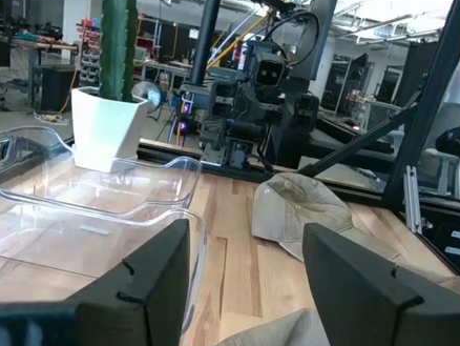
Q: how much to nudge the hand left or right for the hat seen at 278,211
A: Approximately 58 mm to the right.
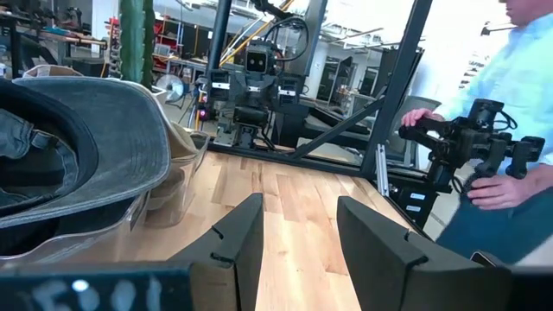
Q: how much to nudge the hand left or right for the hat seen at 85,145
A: Approximately 183 mm to the left.
